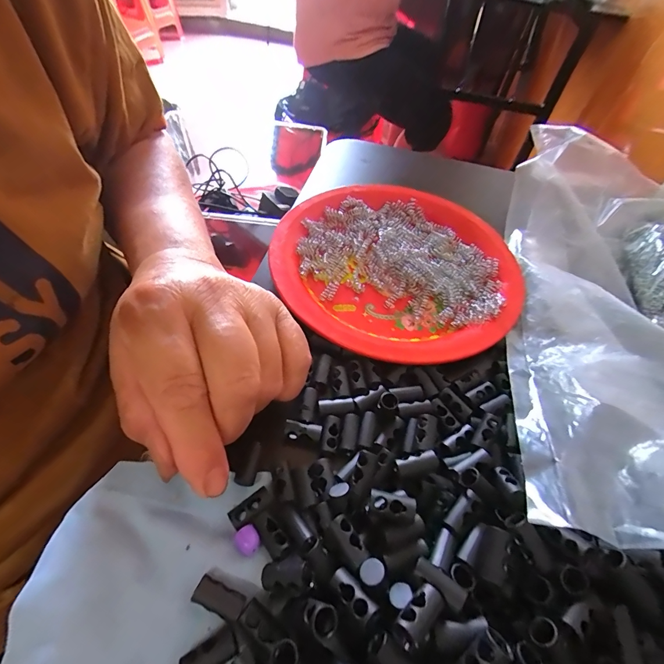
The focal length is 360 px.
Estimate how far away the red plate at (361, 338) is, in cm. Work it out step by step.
Endpoints: (271, 276), (523, 276)
Real span ≈ 17.3 cm
Apparent span = 523 - 271 = 252 px
Depth = focal length * real span / apparent span = 360 * 17.3 / 252 = 24.7 cm
